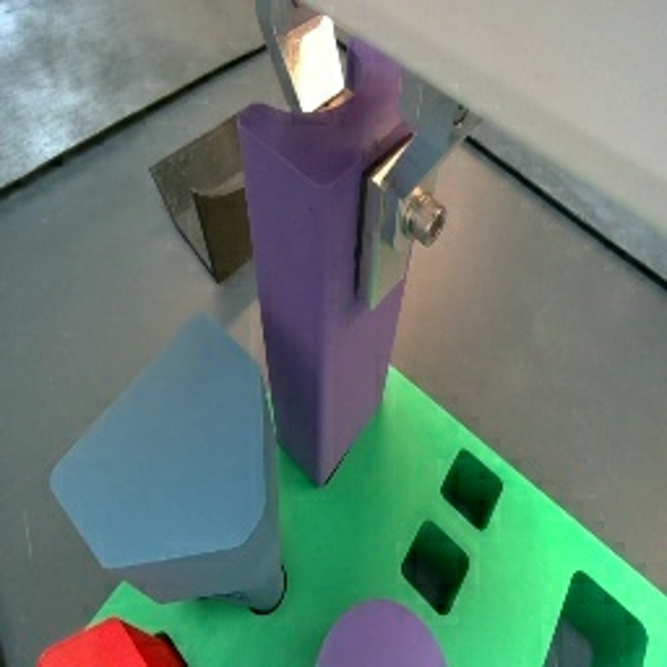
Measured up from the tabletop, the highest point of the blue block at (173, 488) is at 15.2 cm.
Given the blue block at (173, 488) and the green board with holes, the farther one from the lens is the green board with holes.
